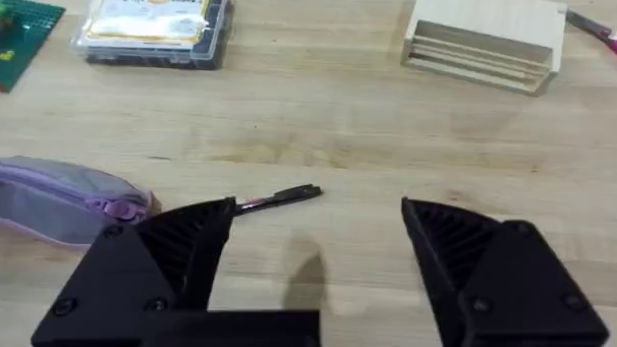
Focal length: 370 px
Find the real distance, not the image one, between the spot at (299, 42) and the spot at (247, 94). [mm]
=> ~110 mm.
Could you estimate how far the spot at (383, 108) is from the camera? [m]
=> ~0.482 m.
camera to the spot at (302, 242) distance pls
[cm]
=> ~42.3 cm.
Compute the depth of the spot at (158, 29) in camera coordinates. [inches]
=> ~19.9 in.
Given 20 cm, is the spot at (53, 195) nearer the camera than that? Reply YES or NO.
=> NO.
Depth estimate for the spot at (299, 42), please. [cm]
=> ~53.1 cm.
